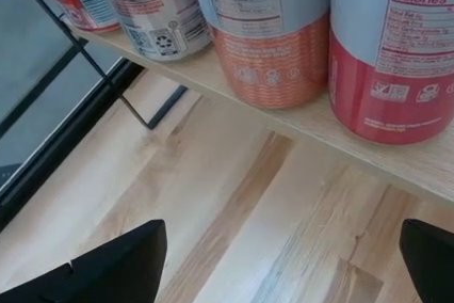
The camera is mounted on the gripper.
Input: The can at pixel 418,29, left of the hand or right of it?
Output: From what I can see, right.
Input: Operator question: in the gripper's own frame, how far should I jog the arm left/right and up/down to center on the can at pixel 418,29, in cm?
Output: Move the gripper 4.5 cm right and 6.2 cm up.
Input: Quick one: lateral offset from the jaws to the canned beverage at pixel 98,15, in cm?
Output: 11.3 cm left or so.
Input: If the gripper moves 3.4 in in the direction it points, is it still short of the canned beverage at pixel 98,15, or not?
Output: yes
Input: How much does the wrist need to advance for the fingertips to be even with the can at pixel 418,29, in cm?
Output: Something like 2.7 cm.
